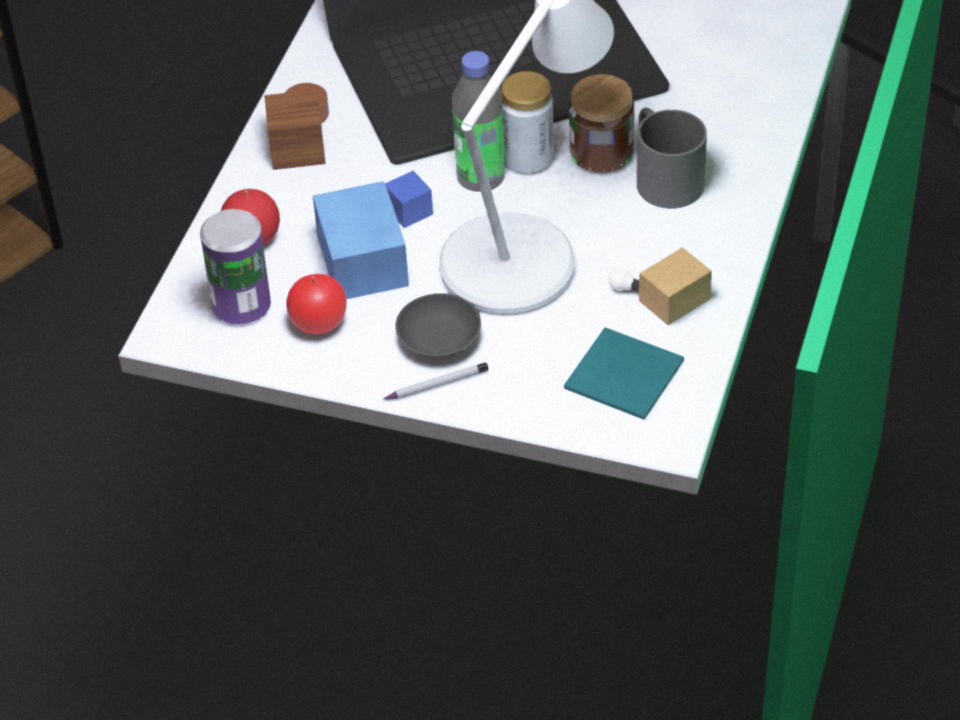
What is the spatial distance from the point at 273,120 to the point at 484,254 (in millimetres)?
308

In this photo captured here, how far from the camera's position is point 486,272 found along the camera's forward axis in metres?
2.613

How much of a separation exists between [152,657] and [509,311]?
1.042m

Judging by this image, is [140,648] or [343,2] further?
[140,648]

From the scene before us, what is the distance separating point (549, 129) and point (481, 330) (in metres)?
0.278

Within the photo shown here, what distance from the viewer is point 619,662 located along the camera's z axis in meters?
3.328

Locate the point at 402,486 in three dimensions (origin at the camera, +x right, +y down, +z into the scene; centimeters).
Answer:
(-11.8, 19.2, 355.9)

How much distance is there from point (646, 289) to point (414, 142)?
1.226 ft

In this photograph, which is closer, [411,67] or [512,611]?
[411,67]

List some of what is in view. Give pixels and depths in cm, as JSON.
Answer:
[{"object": "jar", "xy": [601, 123], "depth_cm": 268.2}]

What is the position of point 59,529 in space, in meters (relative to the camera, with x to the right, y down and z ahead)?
(-0.632, 0.255, 3.526)

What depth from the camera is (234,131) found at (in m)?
4.115

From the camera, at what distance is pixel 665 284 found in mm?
2551

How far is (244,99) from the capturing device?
417.2 centimetres

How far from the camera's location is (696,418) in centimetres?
248.1

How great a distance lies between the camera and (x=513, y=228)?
2.659m

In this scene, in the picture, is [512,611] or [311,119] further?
[512,611]

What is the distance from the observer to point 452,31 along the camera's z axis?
290.6cm
